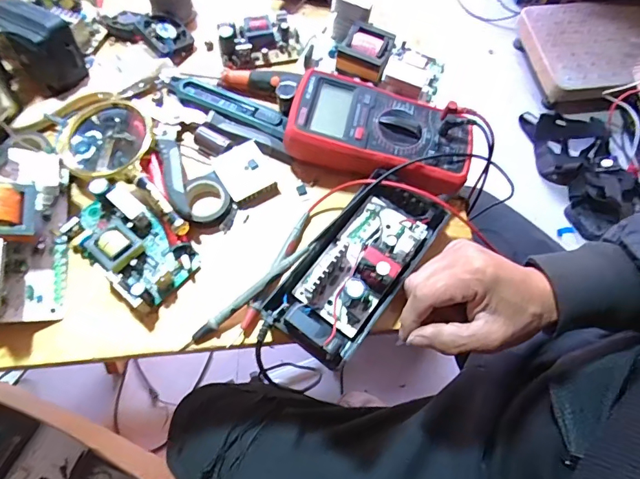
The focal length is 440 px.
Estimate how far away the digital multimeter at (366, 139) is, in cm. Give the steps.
Edge pixels: (289, 109), (469, 169)
Actual span parallel to the image plane ≈ 19.2 cm
Span in pixels = sqrt((469 - 289)^2 + (169 - 109)^2) = 190 px
Depth = focal length * actual span / span in pixels = 440 * 19.2 / 190 = 44.5 cm
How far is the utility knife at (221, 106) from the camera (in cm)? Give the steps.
Edge pixels: (167, 83), (285, 126)
Actual span parallel to the image plane ≈ 13.7 cm
Span in pixels = sqrt((285 - 167)^2 + (126 - 83)^2) = 126 px
Depth = focal length * actual span / span in pixels = 440 * 13.7 / 126 = 47.8 cm
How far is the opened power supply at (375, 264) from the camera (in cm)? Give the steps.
Edge pixels: (416, 194), (299, 344)
Actual span parallel to the image plane ≈ 16.9 cm
Span in pixels = sqrt((416 - 299)^2 + (344 - 194)^2) = 190 px
Depth = focal length * actual span / span in pixels = 440 * 16.9 / 190 = 39.1 cm
